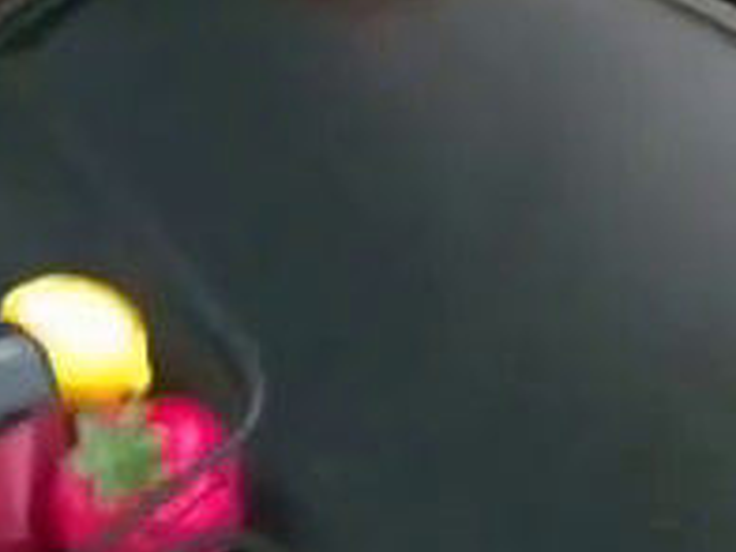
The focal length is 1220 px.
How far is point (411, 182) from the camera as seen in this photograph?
0.568 metres

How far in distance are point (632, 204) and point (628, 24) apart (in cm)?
10.7

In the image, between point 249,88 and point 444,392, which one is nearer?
point 444,392

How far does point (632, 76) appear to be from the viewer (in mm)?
576

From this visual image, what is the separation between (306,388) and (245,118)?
16.6 cm

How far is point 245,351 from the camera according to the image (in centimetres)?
53.1

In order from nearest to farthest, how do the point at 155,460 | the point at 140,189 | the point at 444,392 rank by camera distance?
the point at 155,460 < the point at 444,392 < the point at 140,189

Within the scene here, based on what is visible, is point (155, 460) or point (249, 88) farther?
point (249, 88)

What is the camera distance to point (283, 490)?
0.487 m

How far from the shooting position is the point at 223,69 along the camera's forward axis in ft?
2.106

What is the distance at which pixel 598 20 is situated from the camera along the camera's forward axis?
0.602 m

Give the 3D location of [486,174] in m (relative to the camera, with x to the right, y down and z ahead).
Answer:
(0.052, -0.044, 0.562)

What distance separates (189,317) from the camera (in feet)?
1.805

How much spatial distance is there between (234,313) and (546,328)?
0.455ft

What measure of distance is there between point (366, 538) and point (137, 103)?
28.5 cm

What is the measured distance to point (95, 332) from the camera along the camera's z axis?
1.614 feet

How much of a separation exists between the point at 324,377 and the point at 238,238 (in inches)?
3.65

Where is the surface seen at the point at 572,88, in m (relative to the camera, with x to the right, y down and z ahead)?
(0.092, -0.085, 0.580)

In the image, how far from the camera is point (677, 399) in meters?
0.475

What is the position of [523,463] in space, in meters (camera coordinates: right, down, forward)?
(0.059, 0.073, 0.472)

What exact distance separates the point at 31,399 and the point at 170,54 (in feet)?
1.389

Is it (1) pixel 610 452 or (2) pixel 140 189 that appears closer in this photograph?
(1) pixel 610 452

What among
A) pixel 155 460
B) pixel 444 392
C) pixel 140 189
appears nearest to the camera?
pixel 155 460
